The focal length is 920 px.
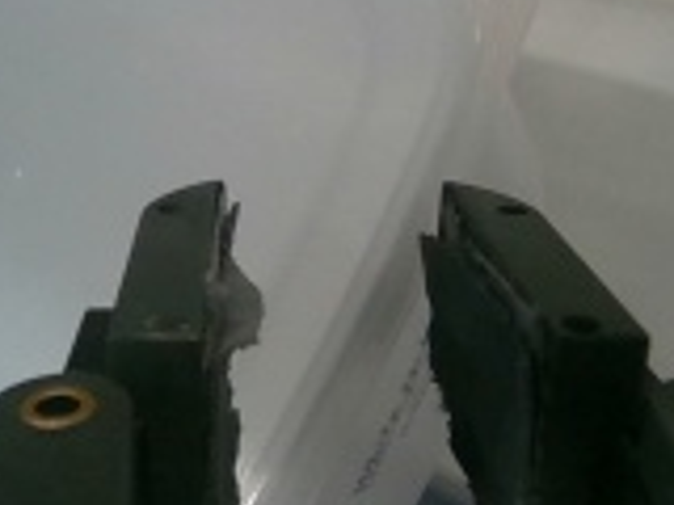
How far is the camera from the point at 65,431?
6.5cm

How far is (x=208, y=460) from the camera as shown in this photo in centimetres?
7.3

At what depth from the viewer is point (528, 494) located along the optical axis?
76 mm

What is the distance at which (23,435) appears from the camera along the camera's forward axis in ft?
0.210

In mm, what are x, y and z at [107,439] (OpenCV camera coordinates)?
(-16, 13, 65)

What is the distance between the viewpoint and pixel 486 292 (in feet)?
0.289

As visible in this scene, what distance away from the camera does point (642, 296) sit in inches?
6.93

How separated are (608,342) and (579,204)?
12.0 cm

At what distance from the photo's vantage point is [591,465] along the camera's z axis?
0.077 m

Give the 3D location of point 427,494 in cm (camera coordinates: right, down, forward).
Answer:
(1.7, 4.6, 17.9)

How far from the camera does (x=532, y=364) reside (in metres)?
0.078

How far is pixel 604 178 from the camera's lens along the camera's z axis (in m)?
0.194

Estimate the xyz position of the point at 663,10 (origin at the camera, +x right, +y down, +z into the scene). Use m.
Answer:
(0.076, -0.057, 0.220)
